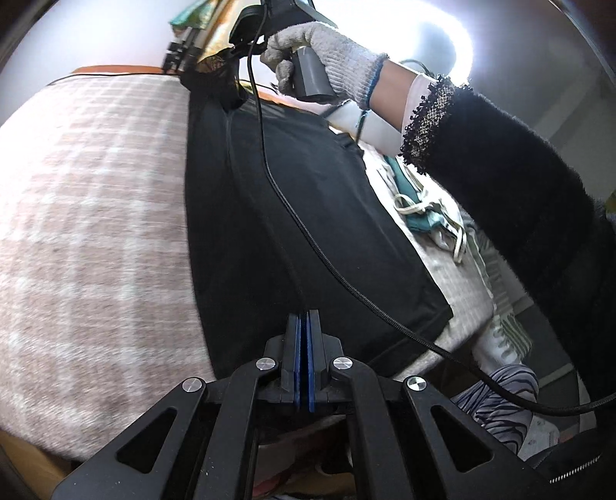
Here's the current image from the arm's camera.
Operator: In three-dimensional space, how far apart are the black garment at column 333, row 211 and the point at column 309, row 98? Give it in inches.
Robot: 5.5 in
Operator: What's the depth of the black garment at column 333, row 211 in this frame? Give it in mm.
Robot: 288 mm
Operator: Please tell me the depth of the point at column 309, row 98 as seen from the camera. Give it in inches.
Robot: 7.9 in
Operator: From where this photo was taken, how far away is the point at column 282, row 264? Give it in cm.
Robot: 19.7 cm
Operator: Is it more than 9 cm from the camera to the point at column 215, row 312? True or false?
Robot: True
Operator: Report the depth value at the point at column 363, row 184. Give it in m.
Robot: 0.390 m
